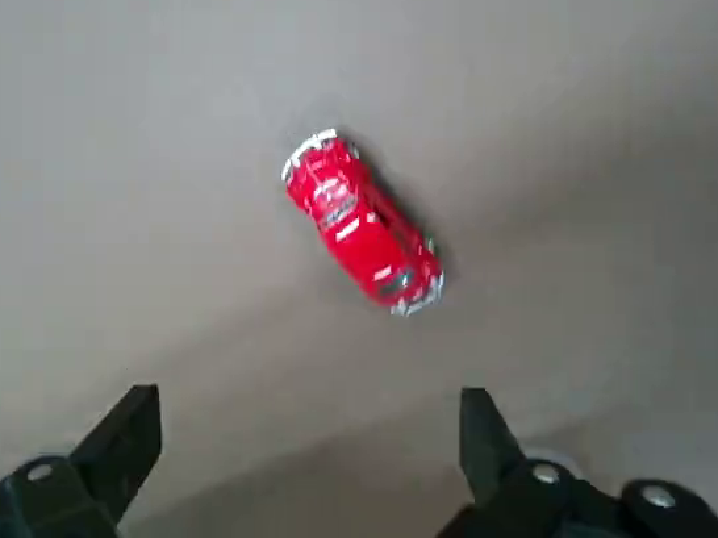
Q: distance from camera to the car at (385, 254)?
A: ~0.291 m.
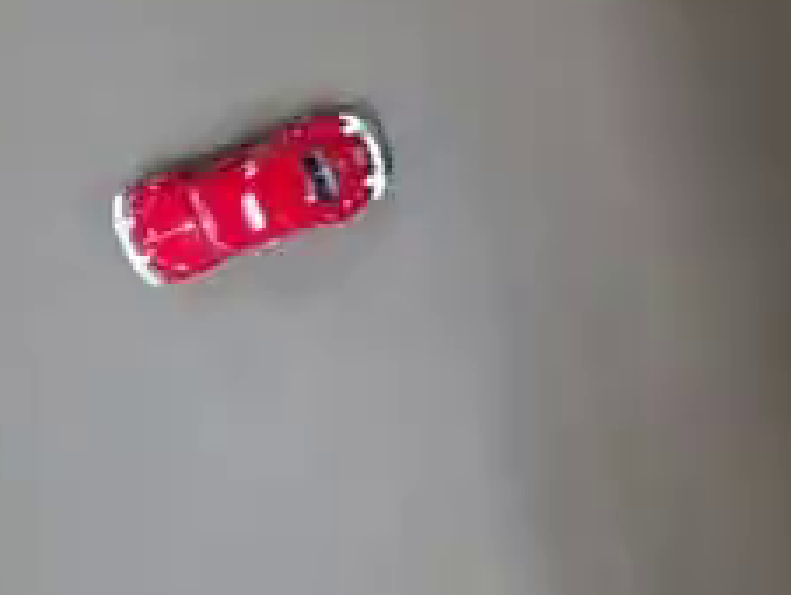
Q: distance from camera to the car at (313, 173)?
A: ~0.579 m.
